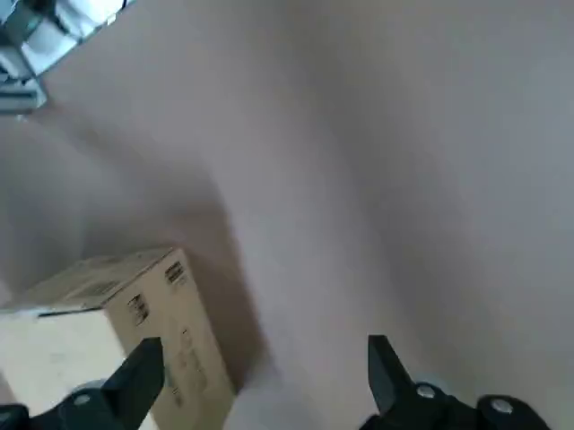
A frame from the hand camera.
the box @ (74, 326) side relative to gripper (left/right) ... Left
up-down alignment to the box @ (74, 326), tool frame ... Down 13cm
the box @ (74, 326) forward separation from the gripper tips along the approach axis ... 29cm
